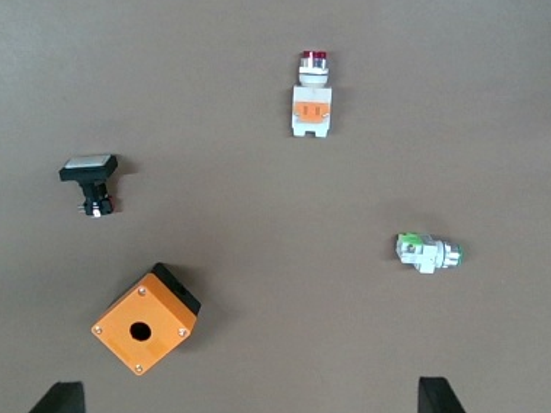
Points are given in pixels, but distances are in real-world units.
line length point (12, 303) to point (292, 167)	355 mm.
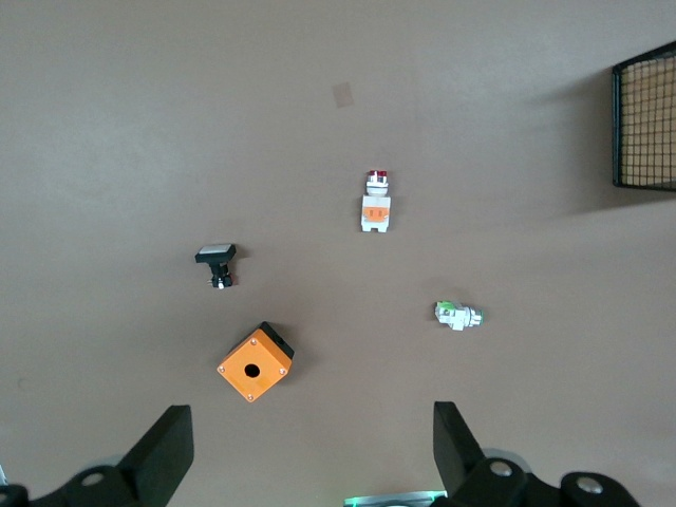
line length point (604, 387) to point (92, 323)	804 mm.
